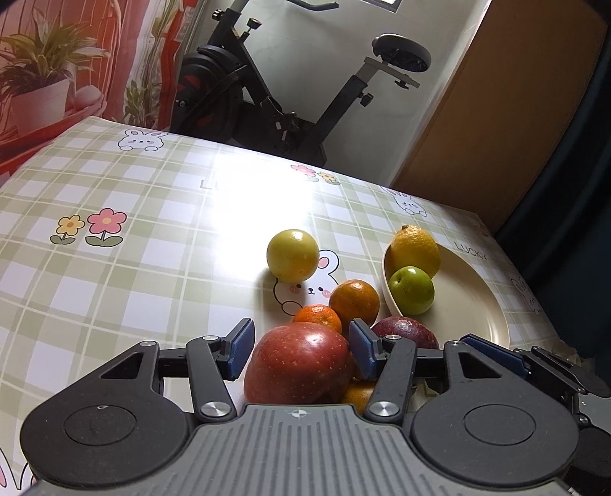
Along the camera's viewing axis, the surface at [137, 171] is 11.5 in out.
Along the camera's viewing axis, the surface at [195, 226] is 10.4 in out.
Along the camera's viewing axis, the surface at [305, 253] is 9.2 in out.
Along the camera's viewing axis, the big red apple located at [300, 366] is 5.0 in out.
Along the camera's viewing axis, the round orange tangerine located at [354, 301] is 8.5 in out.
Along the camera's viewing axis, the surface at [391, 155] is 49.7 in out.
